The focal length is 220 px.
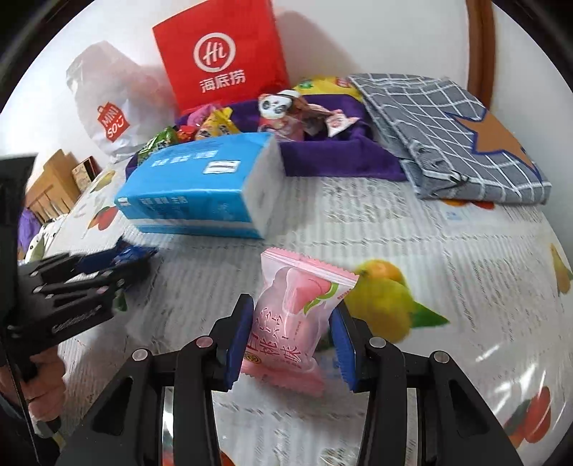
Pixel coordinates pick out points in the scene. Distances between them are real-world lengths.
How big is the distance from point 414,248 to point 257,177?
0.426 ft

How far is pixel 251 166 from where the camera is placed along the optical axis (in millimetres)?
145

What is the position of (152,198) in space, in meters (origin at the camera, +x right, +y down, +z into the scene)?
(-0.115, -0.038, 0.154)

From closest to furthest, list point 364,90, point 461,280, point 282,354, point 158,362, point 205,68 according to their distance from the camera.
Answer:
1. point 158,362
2. point 282,354
3. point 461,280
4. point 364,90
5. point 205,68

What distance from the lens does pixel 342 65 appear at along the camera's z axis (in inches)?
14.27

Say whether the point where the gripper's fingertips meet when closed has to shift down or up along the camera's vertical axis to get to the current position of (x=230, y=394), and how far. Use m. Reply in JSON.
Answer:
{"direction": "down", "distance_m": 0.051}

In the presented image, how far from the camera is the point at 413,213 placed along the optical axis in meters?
0.172

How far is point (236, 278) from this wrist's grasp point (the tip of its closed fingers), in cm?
5.0

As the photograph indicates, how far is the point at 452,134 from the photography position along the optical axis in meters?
0.220

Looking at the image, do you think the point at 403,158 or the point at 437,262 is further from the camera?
the point at 403,158

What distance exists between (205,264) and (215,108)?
0.811ft

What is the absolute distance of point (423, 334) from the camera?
0.110 meters

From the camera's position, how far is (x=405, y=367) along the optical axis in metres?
0.064

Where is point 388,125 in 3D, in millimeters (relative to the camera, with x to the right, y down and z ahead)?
(128, -155, 239)

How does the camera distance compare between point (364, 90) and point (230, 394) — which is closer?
point (230, 394)

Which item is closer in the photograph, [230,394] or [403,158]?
[230,394]

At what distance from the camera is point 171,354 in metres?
0.070

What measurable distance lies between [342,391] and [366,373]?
0.049 meters

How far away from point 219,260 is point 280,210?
0.070 m

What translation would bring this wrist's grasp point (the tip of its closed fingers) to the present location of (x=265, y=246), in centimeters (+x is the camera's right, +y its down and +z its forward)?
(-2.1, -3.4, 4.3)

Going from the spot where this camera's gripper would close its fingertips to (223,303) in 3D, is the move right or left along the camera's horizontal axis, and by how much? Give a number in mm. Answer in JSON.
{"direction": "left", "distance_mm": 48}

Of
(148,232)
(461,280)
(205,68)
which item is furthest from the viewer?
(205,68)

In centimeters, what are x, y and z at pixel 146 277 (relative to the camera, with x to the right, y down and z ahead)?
(-13.2, 3.1, 16.8)

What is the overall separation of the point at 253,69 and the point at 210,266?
351 millimetres

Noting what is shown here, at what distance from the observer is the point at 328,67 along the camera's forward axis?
14.56 inches

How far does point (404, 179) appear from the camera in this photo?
20.0 centimetres

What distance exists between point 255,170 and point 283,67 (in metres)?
0.342
